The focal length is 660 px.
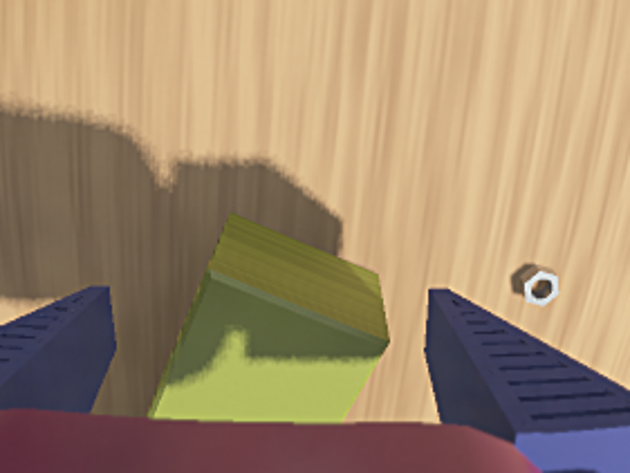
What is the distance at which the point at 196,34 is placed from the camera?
0.154 meters

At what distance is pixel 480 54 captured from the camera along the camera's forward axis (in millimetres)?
155

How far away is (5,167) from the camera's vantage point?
16.7 centimetres

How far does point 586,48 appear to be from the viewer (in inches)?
6.04

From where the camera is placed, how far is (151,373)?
0.626 ft

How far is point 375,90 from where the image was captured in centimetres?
15.9

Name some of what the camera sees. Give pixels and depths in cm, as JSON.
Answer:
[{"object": "block", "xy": [274, 332], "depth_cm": 14.2}, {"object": "nut", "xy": [545, 290], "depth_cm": 17.7}]

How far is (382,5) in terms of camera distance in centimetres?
15.1

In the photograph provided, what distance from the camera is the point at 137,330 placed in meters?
0.185
